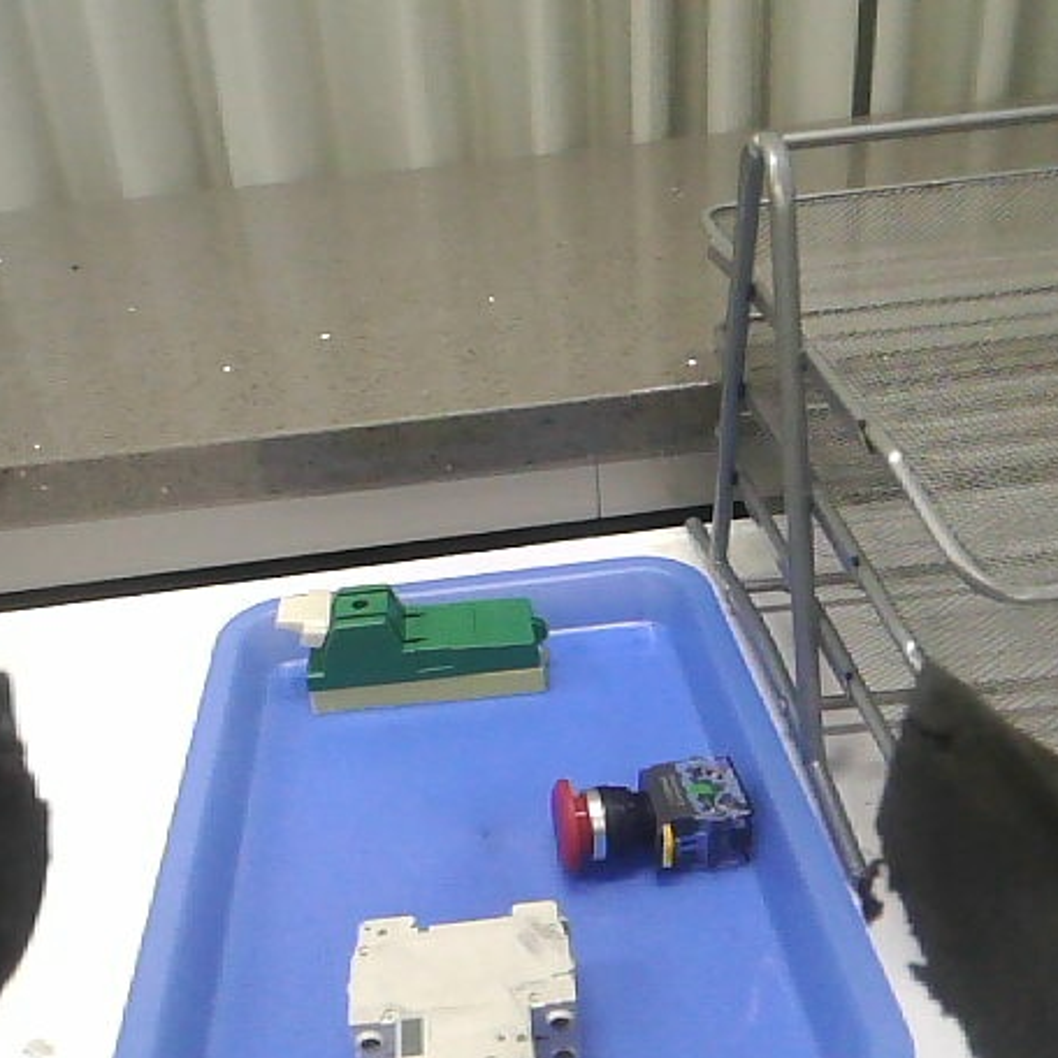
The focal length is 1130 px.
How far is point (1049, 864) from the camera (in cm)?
7.7
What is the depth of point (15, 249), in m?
1.052
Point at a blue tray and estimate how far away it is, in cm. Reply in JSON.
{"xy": [732, 984], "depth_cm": 41.7}
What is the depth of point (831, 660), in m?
0.462
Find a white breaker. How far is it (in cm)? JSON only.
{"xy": [462, 1008], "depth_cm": 37.9}
